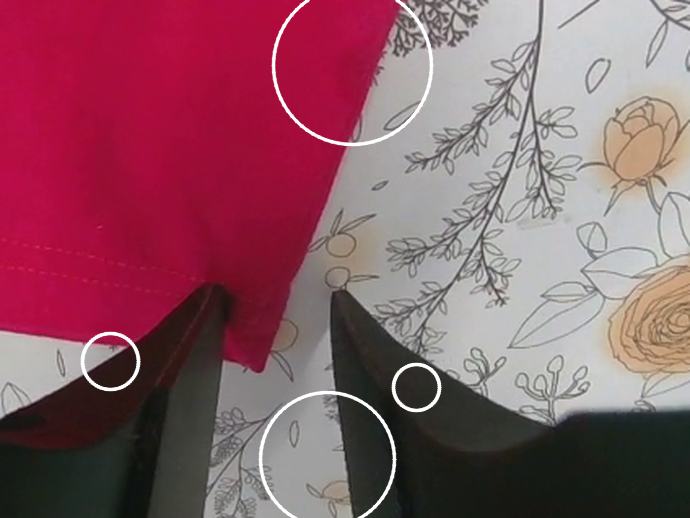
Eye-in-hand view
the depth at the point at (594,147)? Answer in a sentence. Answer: That's 14.0 cm.
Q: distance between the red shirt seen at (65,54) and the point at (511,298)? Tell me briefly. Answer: Roughly 11.5 cm in a straight line.
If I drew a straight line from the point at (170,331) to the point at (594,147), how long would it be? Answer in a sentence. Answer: I get 9.6 cm.
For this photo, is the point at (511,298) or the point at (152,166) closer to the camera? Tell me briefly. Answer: Going with the point at (152,166).
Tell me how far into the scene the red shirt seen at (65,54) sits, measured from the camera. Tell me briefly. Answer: About 11.2 cm from the camera.
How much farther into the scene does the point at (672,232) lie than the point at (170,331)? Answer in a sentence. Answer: I'd say 4.7 cm.
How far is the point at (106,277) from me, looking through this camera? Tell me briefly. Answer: Depth: 14.0 cm.
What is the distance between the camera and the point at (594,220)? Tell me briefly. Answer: About 15.1 cm from the camera.
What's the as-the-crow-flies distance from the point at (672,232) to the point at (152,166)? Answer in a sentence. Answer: I get 11.9 cm.
